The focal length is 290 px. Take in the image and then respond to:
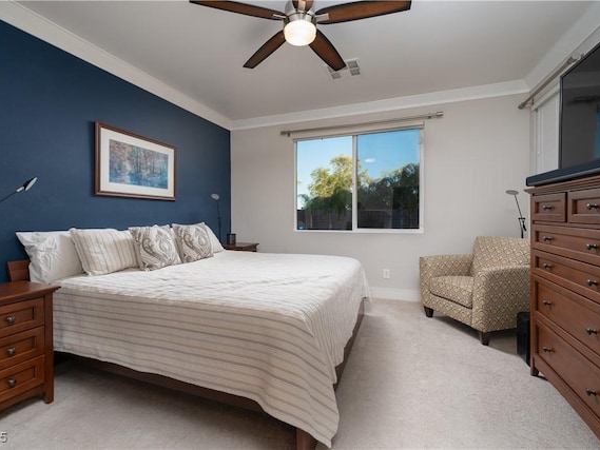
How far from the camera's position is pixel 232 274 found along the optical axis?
2127 mm

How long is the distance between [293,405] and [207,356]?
1.60 feet

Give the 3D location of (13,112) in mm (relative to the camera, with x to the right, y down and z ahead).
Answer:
(-2084, -819, 1974)

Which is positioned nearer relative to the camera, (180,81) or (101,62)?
(101,62)

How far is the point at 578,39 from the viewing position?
2.47 metres

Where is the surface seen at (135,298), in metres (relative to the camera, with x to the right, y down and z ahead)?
(-0.95, 0.43, 1.61)

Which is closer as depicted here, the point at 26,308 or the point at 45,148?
the point at 26,308

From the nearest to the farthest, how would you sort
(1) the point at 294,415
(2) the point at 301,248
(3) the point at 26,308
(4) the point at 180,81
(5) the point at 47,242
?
1. (1) the point at 294,415
2. (3) the point at 26,308
3. (5) the point at 47,242
4. (4) the point at 180,81
5. (2) the point at 301,248

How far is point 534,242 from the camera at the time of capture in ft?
6.45

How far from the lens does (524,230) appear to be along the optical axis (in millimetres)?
3348

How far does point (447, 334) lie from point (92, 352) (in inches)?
112

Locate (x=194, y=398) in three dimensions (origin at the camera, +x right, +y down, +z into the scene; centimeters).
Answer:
(-65, 106, 172)

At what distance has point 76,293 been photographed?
70.0 inches

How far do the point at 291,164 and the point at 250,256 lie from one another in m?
1.86

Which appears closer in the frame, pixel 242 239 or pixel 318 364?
pixel 318 364

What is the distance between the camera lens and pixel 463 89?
11.8 feet

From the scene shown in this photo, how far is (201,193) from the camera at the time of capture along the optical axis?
4.01m

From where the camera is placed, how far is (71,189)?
2.37 metres

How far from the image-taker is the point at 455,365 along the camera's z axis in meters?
2.17

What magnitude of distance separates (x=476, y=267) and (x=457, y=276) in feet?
0.80

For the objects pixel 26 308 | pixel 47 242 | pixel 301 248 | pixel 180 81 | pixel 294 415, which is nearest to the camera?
pixel 294 415

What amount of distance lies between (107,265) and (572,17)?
411 centimetres

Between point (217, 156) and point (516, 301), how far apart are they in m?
3.98
